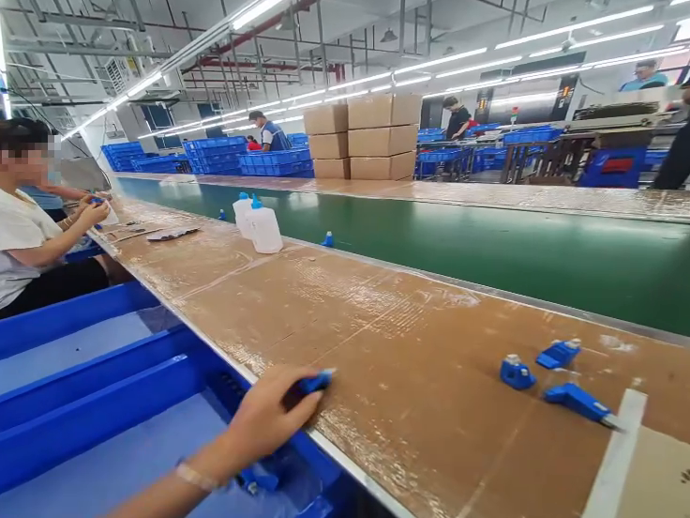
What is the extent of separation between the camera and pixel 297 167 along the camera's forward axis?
2.54 m

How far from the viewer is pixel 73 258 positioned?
1268 mm

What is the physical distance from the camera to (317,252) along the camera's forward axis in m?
0.77

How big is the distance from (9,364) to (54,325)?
0.16m

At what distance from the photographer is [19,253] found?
0.81 m

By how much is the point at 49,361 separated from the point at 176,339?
45.5 cm

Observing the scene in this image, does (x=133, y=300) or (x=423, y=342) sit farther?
(x=133, y=300)

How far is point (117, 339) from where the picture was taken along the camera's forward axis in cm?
82.4

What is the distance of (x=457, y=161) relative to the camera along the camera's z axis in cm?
433.2

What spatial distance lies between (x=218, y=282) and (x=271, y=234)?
0.733 ft

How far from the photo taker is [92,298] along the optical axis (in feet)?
2.88

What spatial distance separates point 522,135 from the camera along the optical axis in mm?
3648

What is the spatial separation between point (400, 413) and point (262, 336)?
0.793 feet

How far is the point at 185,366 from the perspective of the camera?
0.59 metres

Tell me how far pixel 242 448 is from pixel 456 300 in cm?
41.7

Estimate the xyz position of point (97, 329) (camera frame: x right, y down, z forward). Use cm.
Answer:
(-79.6, 30.2, 85.6)

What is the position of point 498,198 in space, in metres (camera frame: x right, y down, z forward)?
(0.582, -0.310, 1.267)

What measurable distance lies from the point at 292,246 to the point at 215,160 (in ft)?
9.78

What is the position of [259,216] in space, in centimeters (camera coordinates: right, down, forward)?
(-21.8, -14.3, 74.0)
